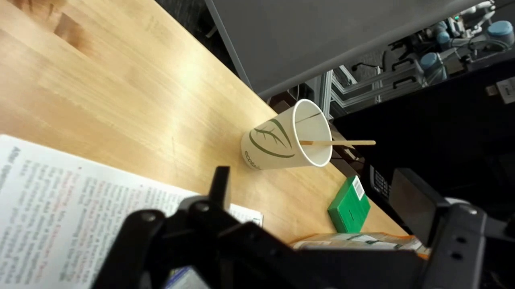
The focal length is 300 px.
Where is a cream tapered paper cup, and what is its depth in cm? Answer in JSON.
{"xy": [268, 143], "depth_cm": 38.1}
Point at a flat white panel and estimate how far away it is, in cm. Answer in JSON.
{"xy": [73, 217], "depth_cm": 25.6}
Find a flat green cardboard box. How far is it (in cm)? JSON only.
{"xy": [348, 210], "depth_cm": 56.7}
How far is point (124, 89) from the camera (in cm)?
32.3
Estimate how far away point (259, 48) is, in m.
1.532
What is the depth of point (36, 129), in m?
0.254
